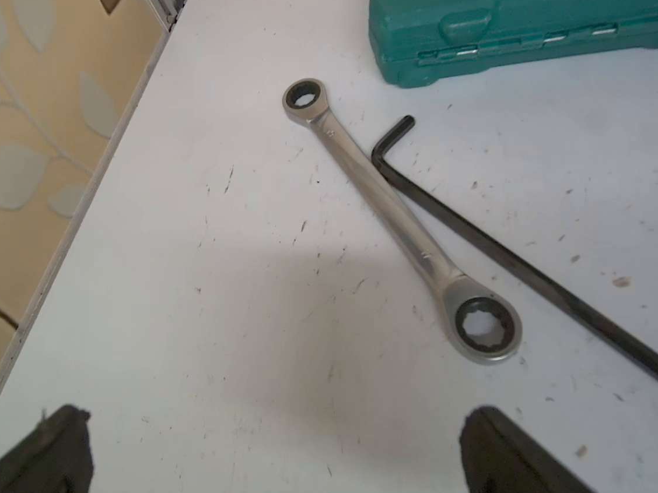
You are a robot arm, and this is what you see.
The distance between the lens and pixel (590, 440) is 19.0 cm.
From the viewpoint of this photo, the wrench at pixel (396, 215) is 24.4 cm away.
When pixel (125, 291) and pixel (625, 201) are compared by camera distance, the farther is pixel (125, 291).
